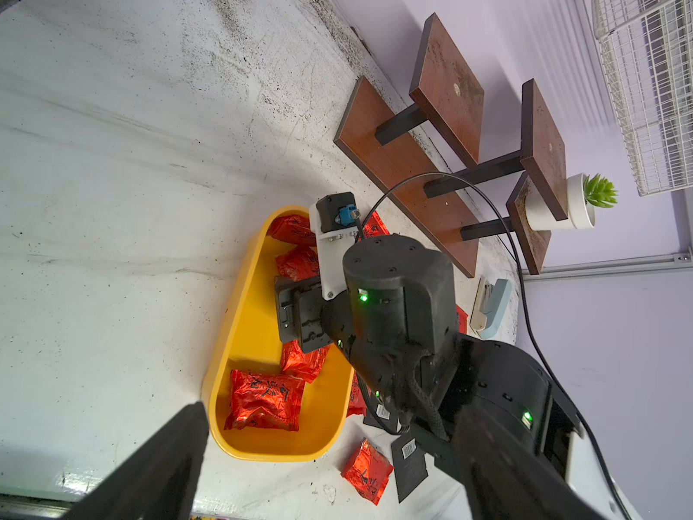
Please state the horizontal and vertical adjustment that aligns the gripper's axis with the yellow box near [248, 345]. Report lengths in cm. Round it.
Go 10 centimetres left and 15 centimetres down.
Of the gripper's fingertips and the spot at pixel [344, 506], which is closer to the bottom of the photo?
The spot at pixel [344, 506] is closer to the bottom edge than the gripper's fingertips.
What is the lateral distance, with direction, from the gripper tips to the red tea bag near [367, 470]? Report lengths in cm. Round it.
Should be 4 centimetres right.
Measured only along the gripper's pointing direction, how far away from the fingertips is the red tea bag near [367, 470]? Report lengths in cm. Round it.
Around 18 centimetres to go.
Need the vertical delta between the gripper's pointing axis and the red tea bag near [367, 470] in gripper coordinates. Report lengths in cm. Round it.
Should be 35 centimetres down.
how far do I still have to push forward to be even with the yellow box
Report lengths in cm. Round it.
20 centimetres along the approach axis.
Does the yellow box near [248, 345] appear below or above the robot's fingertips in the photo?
The yellow box near [248, 345] appears above the robot's fingertips in the photo.
